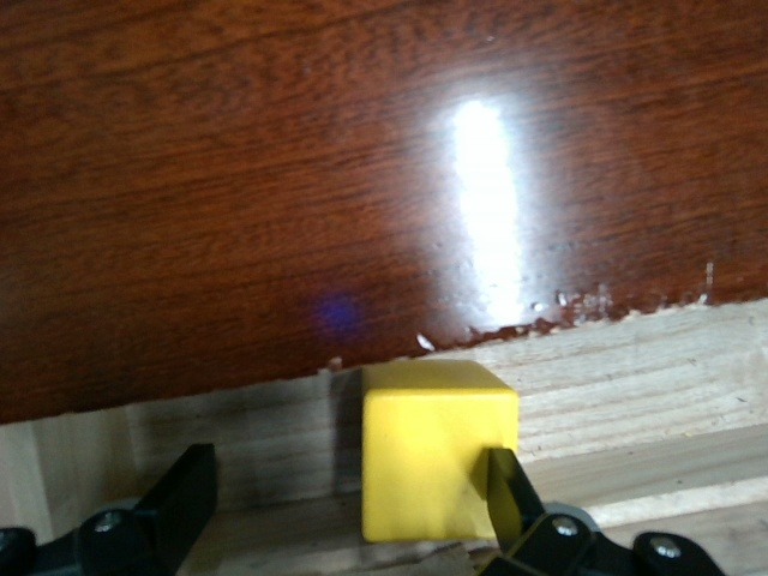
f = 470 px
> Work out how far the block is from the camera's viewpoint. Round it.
15 cm
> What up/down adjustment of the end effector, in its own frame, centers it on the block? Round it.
2 cm up
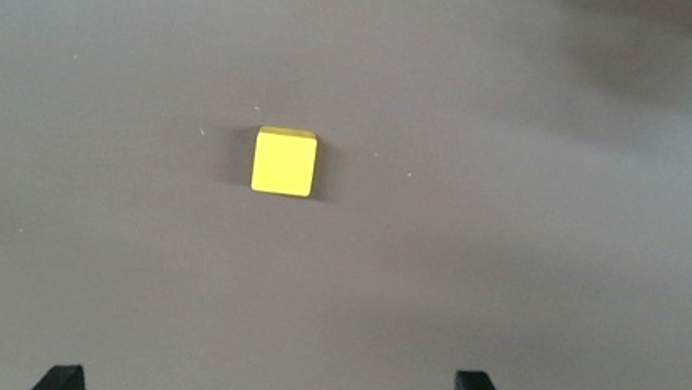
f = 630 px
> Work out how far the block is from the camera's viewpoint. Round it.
52 cm
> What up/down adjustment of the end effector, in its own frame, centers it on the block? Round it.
2 cm up
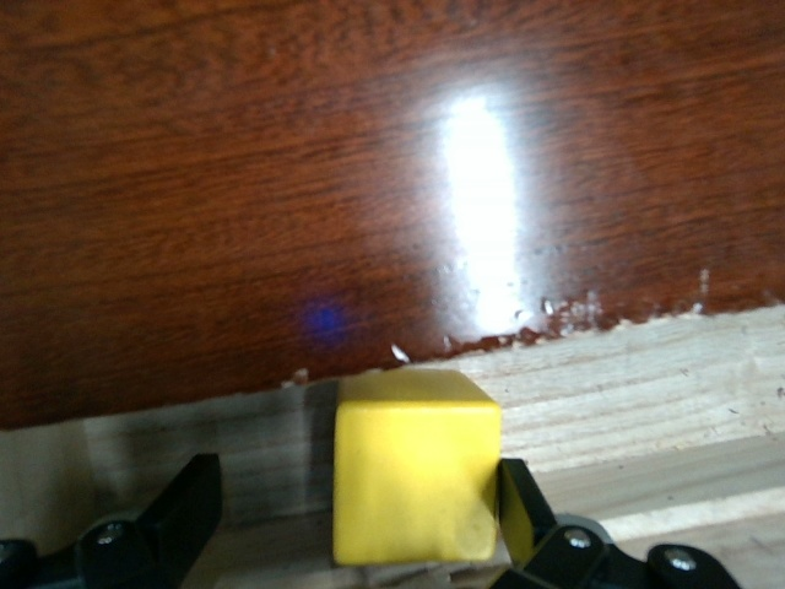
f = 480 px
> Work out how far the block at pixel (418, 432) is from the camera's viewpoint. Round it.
14 cm
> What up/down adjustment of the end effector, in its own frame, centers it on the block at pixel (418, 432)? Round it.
2 cm up
